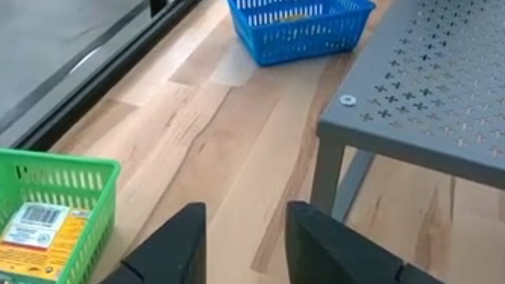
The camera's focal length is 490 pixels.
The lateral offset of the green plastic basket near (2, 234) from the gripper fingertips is 16 cm to the left.
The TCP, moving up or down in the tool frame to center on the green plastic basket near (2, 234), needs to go 14 cm down.
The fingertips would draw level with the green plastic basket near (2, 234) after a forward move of 23 cm.
